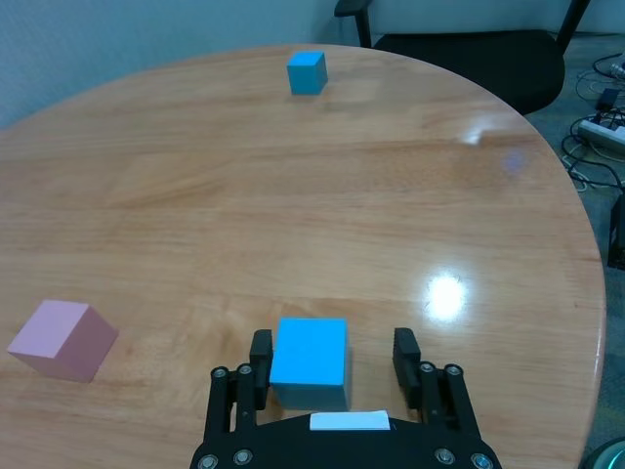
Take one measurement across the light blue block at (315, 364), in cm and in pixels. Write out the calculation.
Actual span ≈ 3.1 cm
Opposite edges: (270, 364), (348, 364)
Span in pixels = 348 - 270 = 78 px
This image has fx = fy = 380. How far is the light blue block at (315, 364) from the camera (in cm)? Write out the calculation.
Distance from the camera = focal length × actual span / span in pixels = 380 × 3.1 / 78 = 15.1 cm
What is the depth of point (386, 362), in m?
0.18
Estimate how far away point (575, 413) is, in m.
0.16
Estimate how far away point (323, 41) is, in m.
1.20
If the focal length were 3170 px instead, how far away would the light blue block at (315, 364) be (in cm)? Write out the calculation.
Distance from the camera = focal length × actual span / span in pixels = 3170 × 3.1 / 78 = 126.0 cm
